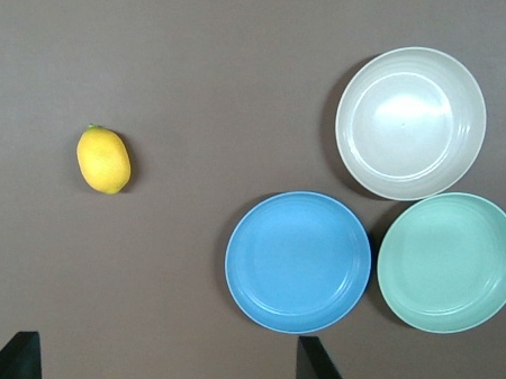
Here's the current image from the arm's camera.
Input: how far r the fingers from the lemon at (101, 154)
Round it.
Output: 40 centimeters
